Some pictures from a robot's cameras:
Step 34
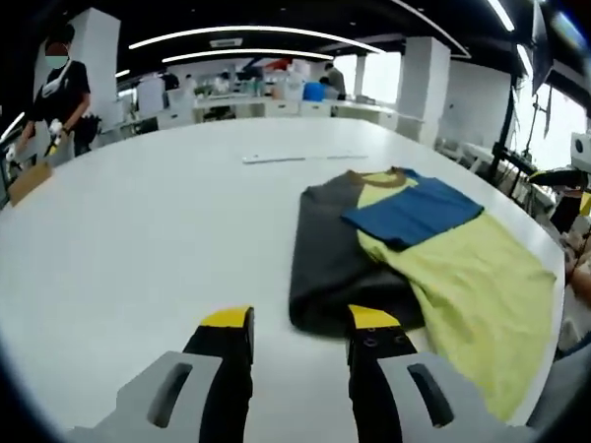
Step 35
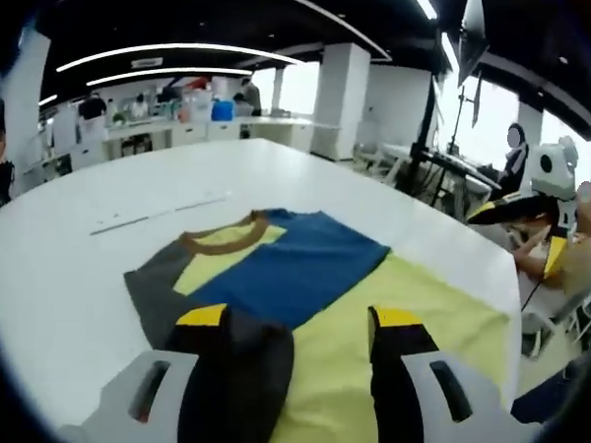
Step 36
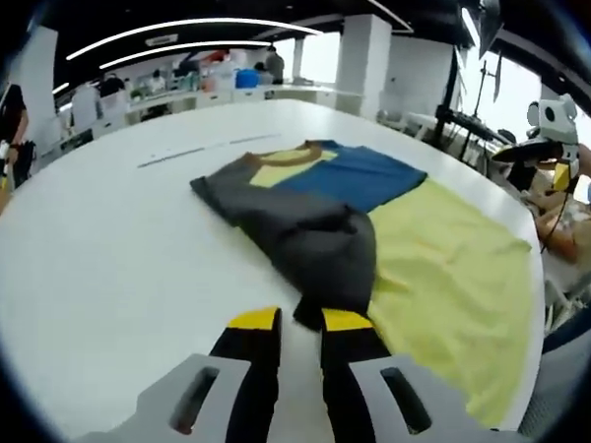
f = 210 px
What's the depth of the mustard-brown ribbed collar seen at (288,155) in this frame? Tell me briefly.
The depth is 12.5 inches.
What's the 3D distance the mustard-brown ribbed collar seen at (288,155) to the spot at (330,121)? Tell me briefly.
Close to 13.9 inches.
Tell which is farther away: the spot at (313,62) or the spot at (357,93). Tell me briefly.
The spot at (313,62) is farther.
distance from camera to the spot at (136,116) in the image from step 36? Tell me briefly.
Maybe 64.2 inches.
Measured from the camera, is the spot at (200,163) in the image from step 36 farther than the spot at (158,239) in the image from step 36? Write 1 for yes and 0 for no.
1
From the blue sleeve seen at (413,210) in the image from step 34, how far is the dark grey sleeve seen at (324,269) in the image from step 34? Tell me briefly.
About 7.3 inches apart.
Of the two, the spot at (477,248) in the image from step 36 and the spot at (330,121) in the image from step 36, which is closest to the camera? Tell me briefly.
The spot at (477,248) in the image from step 36, I think.
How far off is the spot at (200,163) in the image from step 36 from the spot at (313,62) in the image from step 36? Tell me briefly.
It's about 229.1 inches.
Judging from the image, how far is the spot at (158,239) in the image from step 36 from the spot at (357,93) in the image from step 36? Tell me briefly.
Somewhere around 169.3 inches.
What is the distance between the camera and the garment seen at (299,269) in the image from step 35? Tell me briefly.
Somewhere near 9.5 inches.
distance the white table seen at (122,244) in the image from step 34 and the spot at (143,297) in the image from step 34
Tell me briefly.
approx 3.9 inches
